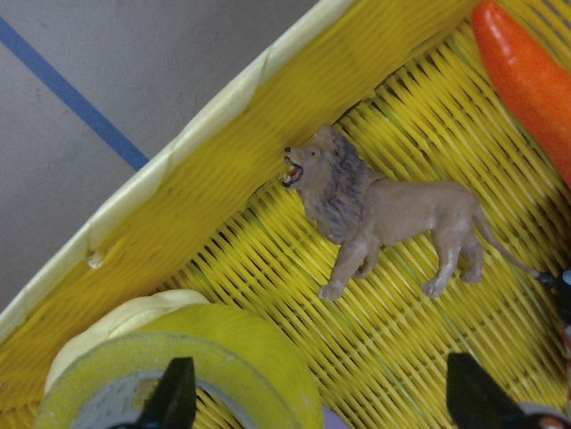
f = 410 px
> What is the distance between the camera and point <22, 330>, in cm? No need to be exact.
18
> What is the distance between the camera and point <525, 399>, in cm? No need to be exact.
23
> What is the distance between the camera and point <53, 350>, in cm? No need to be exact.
21
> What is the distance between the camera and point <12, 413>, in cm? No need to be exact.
22
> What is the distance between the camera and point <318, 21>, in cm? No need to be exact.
14
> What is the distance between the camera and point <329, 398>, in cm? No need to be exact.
24
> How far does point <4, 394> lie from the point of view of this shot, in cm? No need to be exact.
21
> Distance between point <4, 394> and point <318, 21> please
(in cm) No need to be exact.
23
